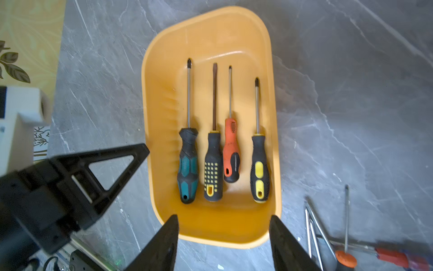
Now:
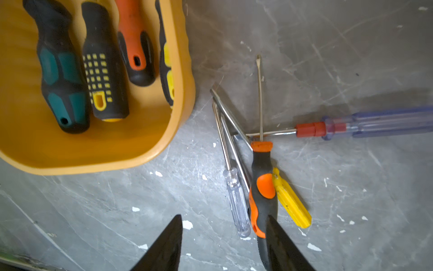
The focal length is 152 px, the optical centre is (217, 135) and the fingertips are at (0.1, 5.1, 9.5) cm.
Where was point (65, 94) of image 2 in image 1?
[190, 182]
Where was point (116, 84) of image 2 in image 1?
[220, 181]
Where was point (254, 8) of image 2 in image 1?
[347, 155]
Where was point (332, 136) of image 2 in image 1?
[414, 270]
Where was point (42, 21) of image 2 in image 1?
[186, 141]
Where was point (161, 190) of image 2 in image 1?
[246, 259]
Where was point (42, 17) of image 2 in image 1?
[186, 138]
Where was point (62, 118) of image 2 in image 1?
[184, 195]
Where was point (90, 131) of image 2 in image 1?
[196, 203]
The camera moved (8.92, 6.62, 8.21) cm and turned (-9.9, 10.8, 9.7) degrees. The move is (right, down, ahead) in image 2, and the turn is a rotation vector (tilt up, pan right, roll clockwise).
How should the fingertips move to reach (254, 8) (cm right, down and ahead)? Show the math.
Same point in image 1: (347, 155)
Lens distortion: small, but non-square pixels can throw off triangulation
Estimated depth ≈ 13.1 cm
Right of the camera ≈ 3.1 cm
Down from the camera ≈ -10.2 cm
From the fingertips = (right, down, depth) − fingertips = (3.1, -10.2, 13.1) − (0.1, 5.1, 9.5) = (3.0, -15.3, 3.6) cm
Would the fingertips close on that exact spot? no
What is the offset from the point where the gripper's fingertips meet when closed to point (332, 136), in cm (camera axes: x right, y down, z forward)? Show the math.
Same point in image 1: (414, 270)
Lens distortion: small, but non-square pixels can throw off triangulation
Estimated depth ≈ 13.1 cm
Right of the camera = (x − centre x) × depth / focal length = (332 − 217) × 13.1 / 152 = 9.9 cm
Down from the camera = (y − centre y) × depth / focal length = (136 − 135) × 13.1 / 152 = 0.1 cm
From the fingertips = (right, down, depth) − fingertips = (9.9, 0.1, 13.1) − (0.1, 5.1, 9.5) = (9.8, -5.0, 3.6) cm
Would the fingertips close on that exact spot? no
